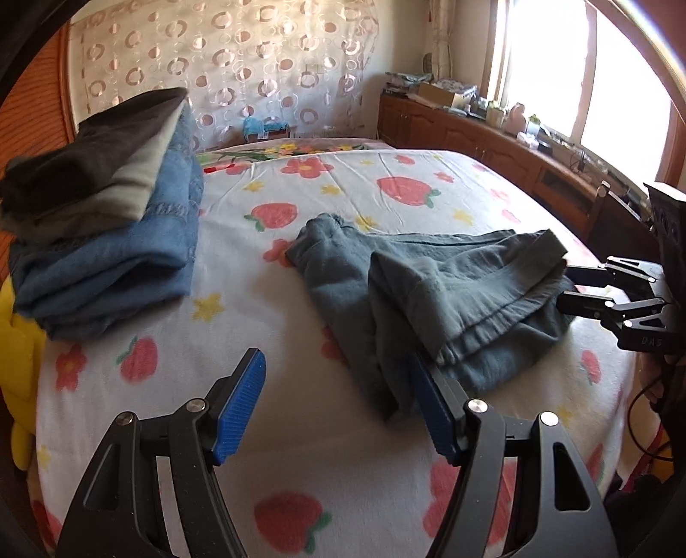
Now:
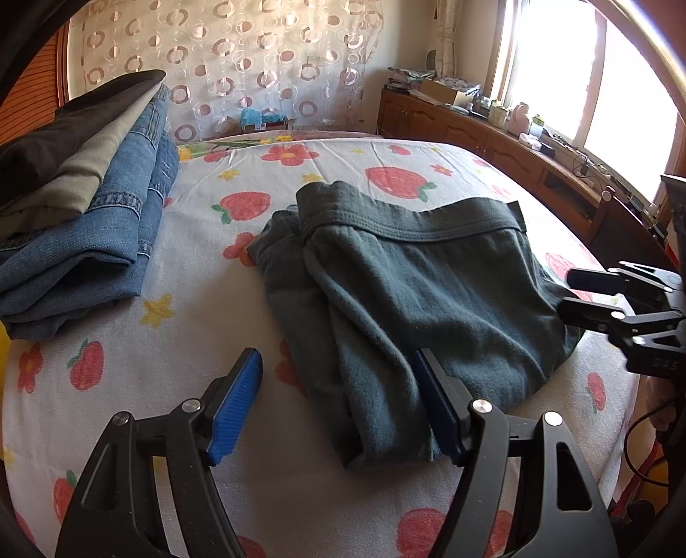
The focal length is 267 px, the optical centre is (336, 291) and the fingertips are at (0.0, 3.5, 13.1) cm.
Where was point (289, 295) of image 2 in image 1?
[330, 288]
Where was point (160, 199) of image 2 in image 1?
[196, 209]
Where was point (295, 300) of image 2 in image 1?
[336, 291]
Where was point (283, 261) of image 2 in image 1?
[321, 260]
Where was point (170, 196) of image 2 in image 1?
[201, 206]
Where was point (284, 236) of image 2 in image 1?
[319, 239]
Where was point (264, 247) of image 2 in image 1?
[303, 250]
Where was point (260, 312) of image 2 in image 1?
[303, 305]
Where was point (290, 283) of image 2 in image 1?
[330, 278]
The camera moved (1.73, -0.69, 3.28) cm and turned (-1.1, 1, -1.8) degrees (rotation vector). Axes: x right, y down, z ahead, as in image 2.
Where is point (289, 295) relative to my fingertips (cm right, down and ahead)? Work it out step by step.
In image 1: (330, 288)
Lens distortion: small
Without the rotation = (330, 288) rotated by (1.1, -1, 1.8) degrees = (326, 283)
Shift in x = 326 − 289 = 37 px
Pixels from centre = 326 − 336 = -10 px
Depth = (focal length × move right − pixels from centre × move ahead) ÷ shift = (267 × 1.73 − (-10) × 3.28) ÷ 37 = (461.91 − (-32.8)) ÷ 37 = 494.71 ÷ 37 = 13.4 cm
Right of the camera = (x − centre x) × depth ÷ focal length = (289 − 336) × 13.4 ÷ 267 = -2.4 cm
Down from the camera = (y − centre y) × depth ÷ focal length = (295 − 291) × 13.4 ÷ 267 = 0.2 cm
Offset = (right, down, depth) − fingertips = (-2.4, 0.2, 13.4) − (0.0, 3.5, 13.1) = (-2.4, -3.3, 0.3) cm
Is that point where the fingertips would close? no
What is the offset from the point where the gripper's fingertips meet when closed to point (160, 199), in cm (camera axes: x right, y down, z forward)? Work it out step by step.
In image 1: (196, 209)
Lens distortion: too large to triangulate
Depth by eye ≈ 18.6 cm
Right of the camera ≈ -15.5 cm
Down from the camera ≈ -8.0 cm
Offset = (right, down, depth) − fingertips = (-15.5, -8.0, 18.6) − (0.0, 3.5, 13.1) = (-15.5, -11.5, 5.5) cm
Is that point where the fingertips would close? no
